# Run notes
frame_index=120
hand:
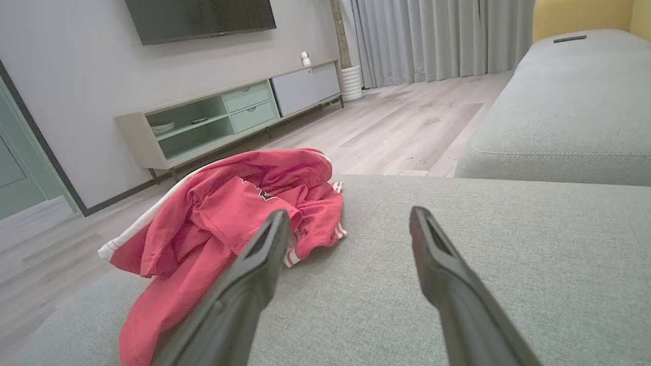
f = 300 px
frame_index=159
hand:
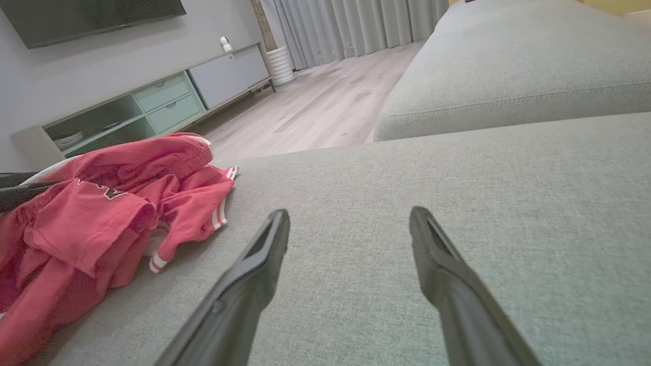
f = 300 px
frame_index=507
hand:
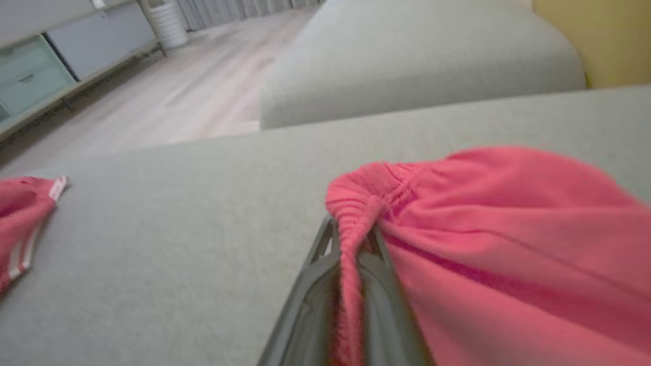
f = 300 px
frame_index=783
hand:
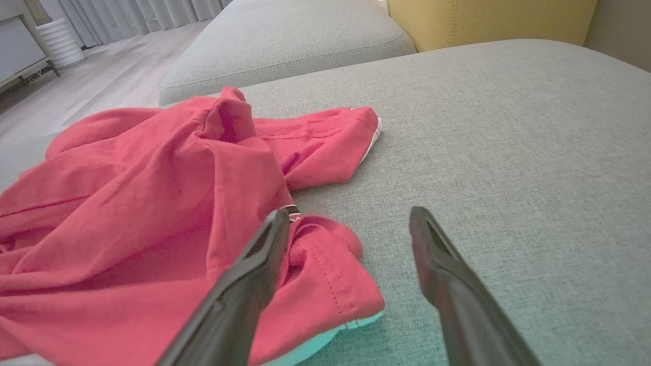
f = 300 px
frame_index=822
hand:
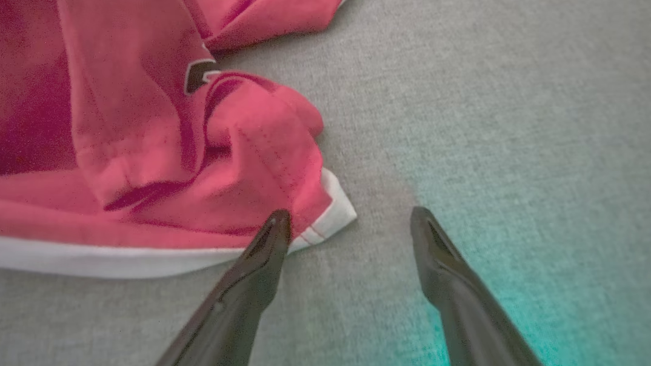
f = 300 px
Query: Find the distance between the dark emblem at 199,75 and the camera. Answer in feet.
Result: 0.4 ft
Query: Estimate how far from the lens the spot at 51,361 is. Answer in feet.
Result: 0.3 ft
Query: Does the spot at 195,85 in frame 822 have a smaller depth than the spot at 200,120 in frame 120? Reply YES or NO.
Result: YES
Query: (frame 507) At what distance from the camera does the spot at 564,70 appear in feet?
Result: 1.4 ft
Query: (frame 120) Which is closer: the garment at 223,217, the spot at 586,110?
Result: the garment at 223,217
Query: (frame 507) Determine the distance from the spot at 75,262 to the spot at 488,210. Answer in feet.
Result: 0.9 ft
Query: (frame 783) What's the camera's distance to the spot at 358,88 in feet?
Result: 1.1 ft
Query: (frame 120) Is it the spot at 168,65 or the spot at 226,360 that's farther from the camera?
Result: the spot at 168,65
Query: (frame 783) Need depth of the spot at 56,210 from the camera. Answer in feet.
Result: 0.6 ft
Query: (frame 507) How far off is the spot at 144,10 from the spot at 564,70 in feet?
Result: 10.1 ft
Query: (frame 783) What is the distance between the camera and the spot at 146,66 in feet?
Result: 7.3 ft
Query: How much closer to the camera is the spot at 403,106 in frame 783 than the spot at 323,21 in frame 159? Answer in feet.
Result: 11.0 ft
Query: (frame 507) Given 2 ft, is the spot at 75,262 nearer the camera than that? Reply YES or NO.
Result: YES
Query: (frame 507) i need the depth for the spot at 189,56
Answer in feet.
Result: 8.5 ft
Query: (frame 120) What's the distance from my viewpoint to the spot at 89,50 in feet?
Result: 6.1 ft
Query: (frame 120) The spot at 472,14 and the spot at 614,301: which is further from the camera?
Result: the spot at 472,14
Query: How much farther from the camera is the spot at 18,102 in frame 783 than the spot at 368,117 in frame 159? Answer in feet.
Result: 1.7 ft
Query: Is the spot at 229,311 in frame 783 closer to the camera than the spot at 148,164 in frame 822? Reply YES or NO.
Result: YES
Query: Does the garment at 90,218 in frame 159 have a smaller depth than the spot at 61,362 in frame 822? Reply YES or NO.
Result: NO
